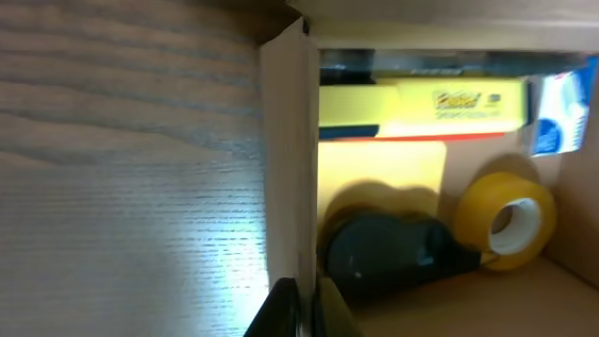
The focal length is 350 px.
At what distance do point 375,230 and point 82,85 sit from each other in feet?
0.512

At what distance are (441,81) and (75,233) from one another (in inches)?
7.80

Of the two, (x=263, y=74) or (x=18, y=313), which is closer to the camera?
(x=263, y=74)

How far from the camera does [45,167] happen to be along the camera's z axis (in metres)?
0.165

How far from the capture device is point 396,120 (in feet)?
0.527

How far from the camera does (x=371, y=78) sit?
0.529ft

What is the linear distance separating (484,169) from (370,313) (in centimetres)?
10.5

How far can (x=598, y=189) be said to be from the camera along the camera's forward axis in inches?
7.34

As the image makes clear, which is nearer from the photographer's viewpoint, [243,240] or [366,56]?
[366,56]

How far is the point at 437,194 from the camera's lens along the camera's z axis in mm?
197

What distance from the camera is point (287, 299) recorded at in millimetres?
79

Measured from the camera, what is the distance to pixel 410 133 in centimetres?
16.5

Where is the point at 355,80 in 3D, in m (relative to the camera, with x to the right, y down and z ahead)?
(0.026, -0.041, 0.161)

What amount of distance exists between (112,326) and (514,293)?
0.232 m

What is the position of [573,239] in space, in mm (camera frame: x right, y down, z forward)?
(164, 43, 201)

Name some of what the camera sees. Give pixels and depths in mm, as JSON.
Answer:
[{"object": "tape roll", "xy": [508, 221], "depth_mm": 207}]

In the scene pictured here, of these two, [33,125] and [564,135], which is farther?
[564,135]

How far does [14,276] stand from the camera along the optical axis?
7.04 inches
